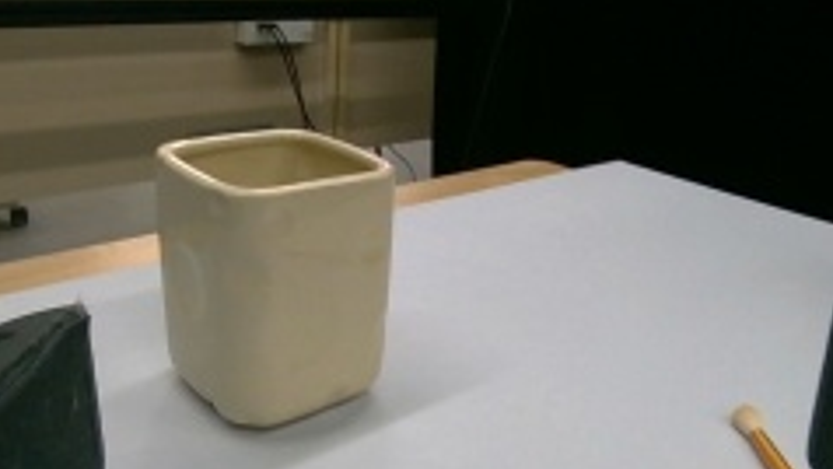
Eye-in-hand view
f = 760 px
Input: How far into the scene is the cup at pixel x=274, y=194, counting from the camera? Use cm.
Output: 27.6 cm
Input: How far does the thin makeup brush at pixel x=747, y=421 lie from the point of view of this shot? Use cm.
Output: 33.9 cm
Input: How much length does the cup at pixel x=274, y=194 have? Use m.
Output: 0.133 m
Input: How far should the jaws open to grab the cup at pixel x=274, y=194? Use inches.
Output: 3.7 in
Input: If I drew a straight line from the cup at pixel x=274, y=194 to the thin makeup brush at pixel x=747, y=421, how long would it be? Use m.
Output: 0.232 m
